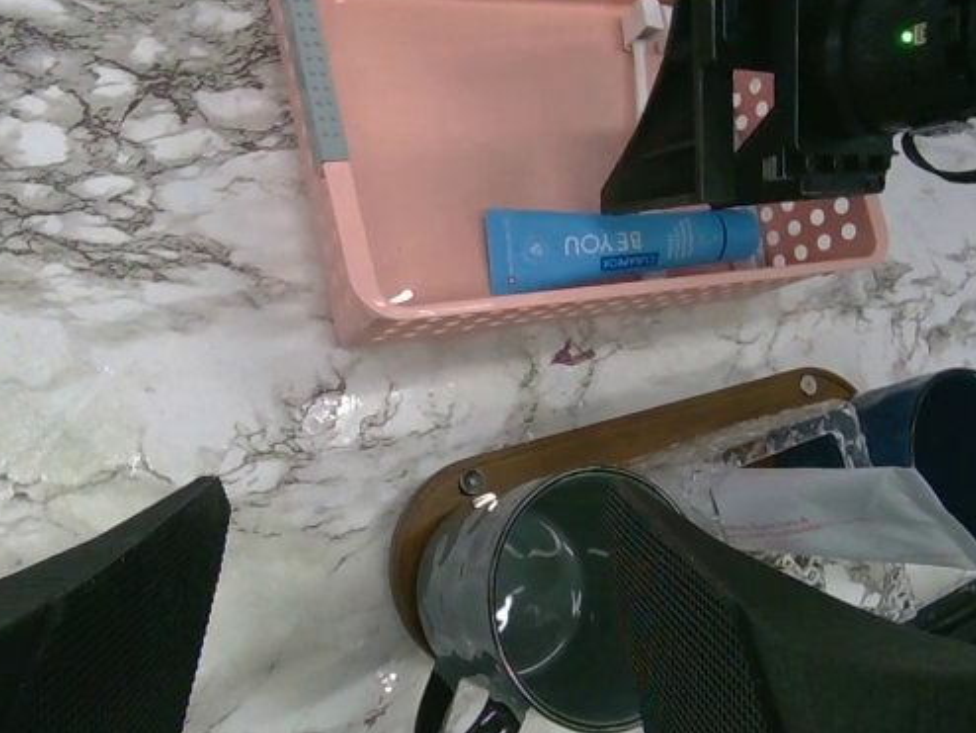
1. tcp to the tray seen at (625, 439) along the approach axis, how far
0.151 meters.
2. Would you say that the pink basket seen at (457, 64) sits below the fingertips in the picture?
No.
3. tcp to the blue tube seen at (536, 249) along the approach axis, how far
0.235 meters.
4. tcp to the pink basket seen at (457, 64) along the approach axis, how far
0.329 meters.
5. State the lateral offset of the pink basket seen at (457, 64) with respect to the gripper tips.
0.012 meters to the right.
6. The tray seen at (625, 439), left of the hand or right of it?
Right.
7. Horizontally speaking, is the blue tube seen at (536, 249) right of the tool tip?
Yes.
